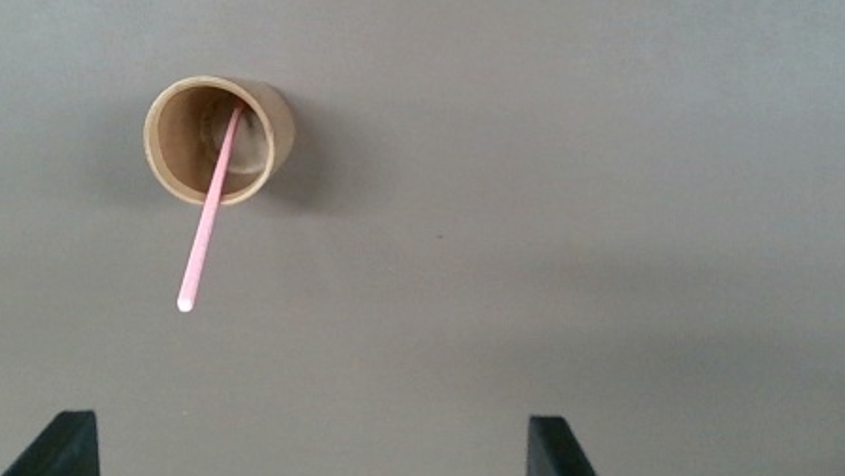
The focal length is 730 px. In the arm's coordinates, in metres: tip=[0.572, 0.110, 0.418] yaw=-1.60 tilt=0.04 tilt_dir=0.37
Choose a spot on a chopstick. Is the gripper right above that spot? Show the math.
Chopstick: pixel (206, 231)
Spot straight below the gripper: (358, 199)
Offset right in the picture ≈ -0.087 m
Offset up in the picture ≈ 0.001 m
Picture right, in the arm's axes = (cos(yaw), sin(yaw)) = (cos(-1.60), sin(-1.60)) = (-0.029, -1.000)
Picture up, in the arm's axes = (-sin(yaw), cos(yaw)) = (1.000, -0.029)
Move = offset right × picture right + offset up × picture up = -0.087 × (-0.029, -1.000) + 0.001 × (1.000, -0.029) = (0.004, 0.087) m
New position = tip + move = (0.572, 0.110) + (0.004, 0.087) = (0.576, 0.197) m
Distance to move = √(0.004² + 0.087²) = 0.087 m
Lined up (within 0.02 m)? 0.087 ≥ 0.02, so no
